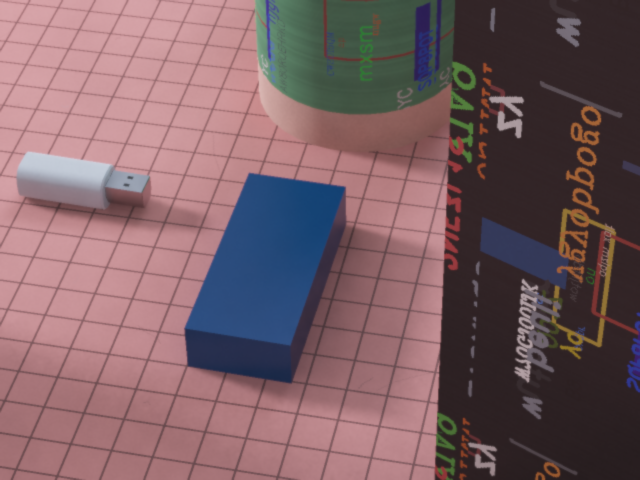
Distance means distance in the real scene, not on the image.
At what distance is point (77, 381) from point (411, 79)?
0.14 meters

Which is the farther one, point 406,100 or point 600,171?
point 406,100

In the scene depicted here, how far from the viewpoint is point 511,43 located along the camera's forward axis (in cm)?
34.6

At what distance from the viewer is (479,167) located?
37.1cm

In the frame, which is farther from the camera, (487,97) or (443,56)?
(443,56)

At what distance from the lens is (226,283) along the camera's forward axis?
0.50 metres

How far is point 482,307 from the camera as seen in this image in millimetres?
396

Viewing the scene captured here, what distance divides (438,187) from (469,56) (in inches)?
7.75

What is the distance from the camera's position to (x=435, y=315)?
1.669 feet

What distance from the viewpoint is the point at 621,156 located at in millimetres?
345

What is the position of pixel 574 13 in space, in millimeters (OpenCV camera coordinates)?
(47, -42, 332)

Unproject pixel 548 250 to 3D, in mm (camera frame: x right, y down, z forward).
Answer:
(48, 2, 372)

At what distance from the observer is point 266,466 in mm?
468

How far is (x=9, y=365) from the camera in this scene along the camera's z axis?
1.629 ft

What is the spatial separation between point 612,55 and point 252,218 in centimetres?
20.2

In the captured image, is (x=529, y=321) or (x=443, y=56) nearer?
(x=529, y=321)

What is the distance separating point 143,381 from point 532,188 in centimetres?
16.4

